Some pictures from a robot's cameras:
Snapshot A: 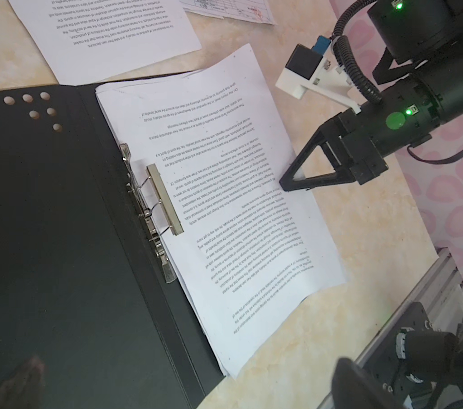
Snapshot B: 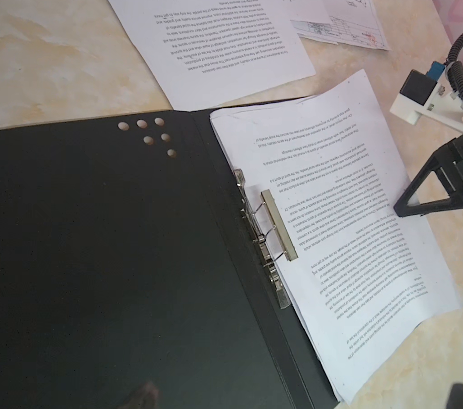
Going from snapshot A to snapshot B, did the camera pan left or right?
Left
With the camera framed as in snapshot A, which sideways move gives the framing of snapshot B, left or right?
Left
